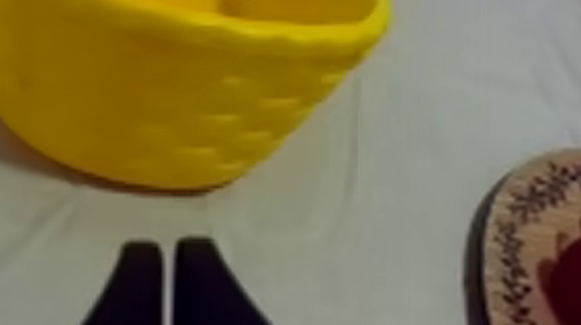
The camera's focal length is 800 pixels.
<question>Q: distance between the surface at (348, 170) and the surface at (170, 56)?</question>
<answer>17.7 cm.</answer>
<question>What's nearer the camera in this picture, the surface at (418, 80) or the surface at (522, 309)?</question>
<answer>The surface at (522, 309).</answer>
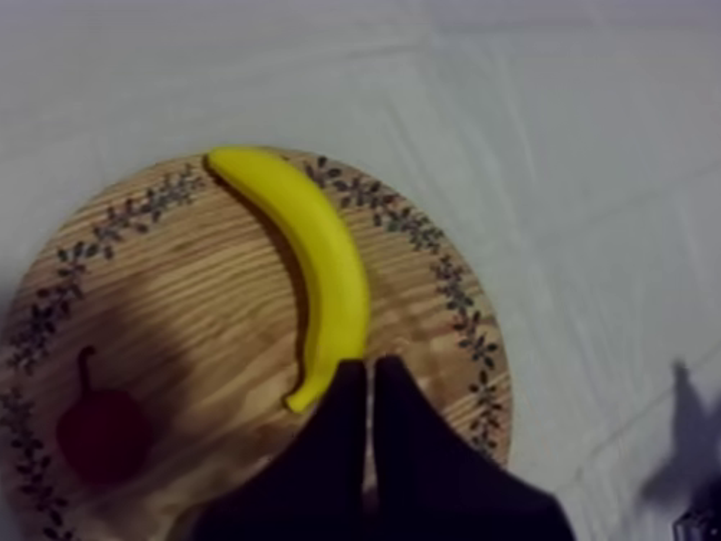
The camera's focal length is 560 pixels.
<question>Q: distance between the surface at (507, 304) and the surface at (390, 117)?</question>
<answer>16.2 cm.</answer>
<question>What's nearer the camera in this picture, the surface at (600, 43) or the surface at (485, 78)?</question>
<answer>The surface at (485, 78).</answer>
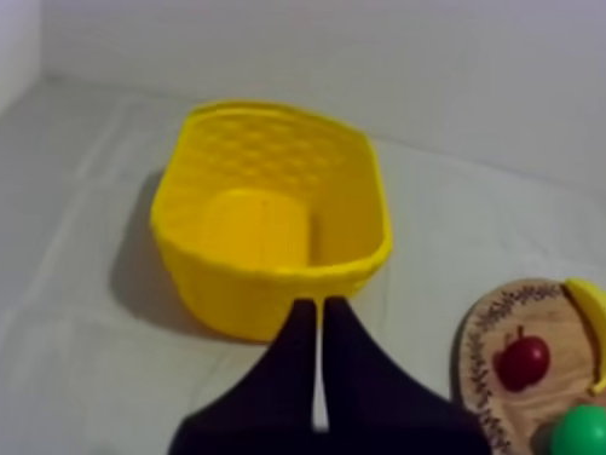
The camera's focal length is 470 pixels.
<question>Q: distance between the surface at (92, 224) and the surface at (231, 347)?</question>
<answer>21.5 cm.</answer>
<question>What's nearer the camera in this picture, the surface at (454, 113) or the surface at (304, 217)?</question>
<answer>The surface at (304, 217).</answer>
